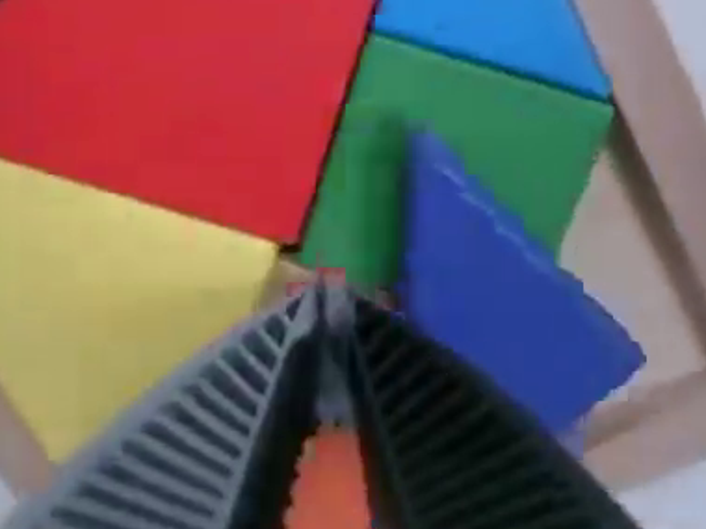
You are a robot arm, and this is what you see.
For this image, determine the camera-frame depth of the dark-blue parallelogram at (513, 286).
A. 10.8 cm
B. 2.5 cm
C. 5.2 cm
A
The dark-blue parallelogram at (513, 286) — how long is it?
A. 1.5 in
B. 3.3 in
A
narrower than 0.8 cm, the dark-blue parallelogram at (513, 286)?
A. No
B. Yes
A
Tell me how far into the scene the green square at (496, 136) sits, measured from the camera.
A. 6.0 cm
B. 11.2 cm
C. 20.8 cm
B
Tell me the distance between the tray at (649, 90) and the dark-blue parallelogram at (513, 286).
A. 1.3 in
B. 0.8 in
A
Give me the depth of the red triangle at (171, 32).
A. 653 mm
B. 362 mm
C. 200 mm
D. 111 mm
D
